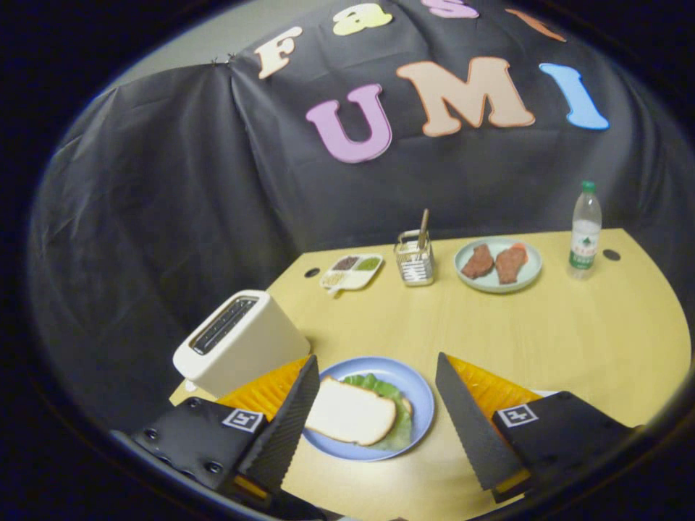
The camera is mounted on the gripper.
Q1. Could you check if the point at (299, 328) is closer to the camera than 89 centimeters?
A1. Yep.

